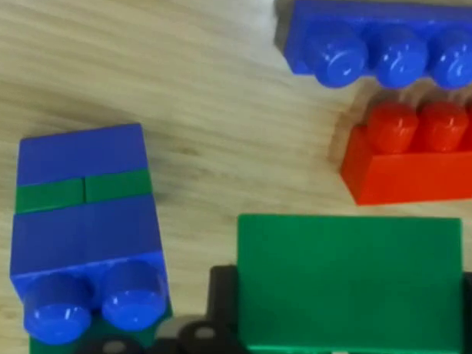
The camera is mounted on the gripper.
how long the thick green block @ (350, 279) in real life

Approximately 60 millimetres.

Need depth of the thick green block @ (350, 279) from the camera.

Its depth is about 152 millimetres.

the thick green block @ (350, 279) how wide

I'd put it at 36 millimetres.

